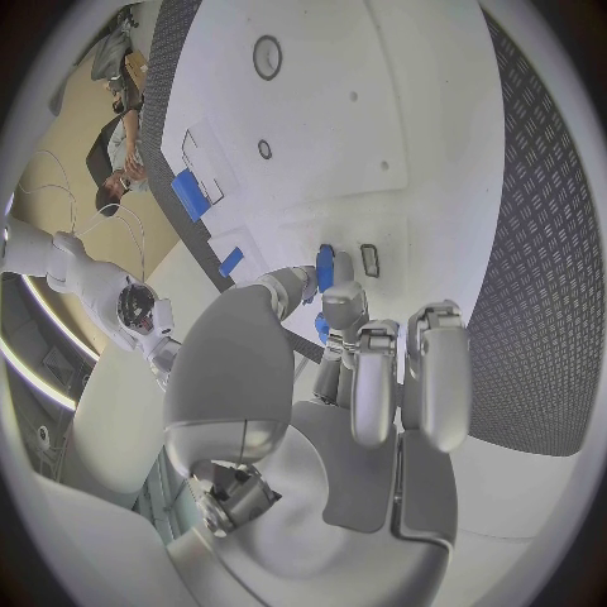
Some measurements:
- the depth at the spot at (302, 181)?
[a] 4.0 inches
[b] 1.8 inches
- a
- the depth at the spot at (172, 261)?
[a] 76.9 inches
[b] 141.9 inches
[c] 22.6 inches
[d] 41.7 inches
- d
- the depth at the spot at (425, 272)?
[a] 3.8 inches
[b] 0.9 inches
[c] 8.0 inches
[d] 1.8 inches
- a
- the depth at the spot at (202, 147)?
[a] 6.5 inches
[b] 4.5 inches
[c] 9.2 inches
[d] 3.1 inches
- b
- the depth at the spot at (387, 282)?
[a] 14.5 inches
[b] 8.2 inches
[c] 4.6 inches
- c
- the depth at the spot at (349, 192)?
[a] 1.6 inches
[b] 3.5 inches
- b
